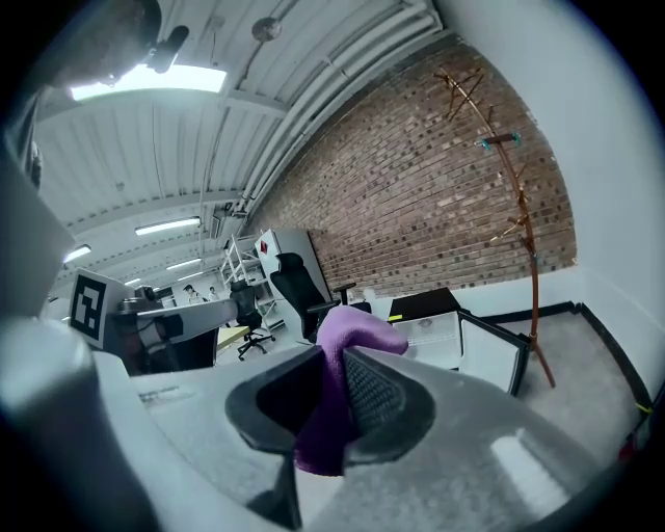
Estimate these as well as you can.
Between point <192, 272> and the fridge at <442, 330>, the nearer to the camera turns out to be the fridge at <442, 330>.
From the camera's viewpoint, the closer of point <345, 173> and the cloth at <338, 391> is the cloth at <338, 391>.
In this image, the depth of point <371, 222> is roughly 1.5 metres.
Point <333, 263> sits 2.0 metres from the camera.
Out of point <413, 285> and point <296, 180>, the one further from the camera is point <296, 180>.
Point <363, 175> sits 1.4 metres from the camera.
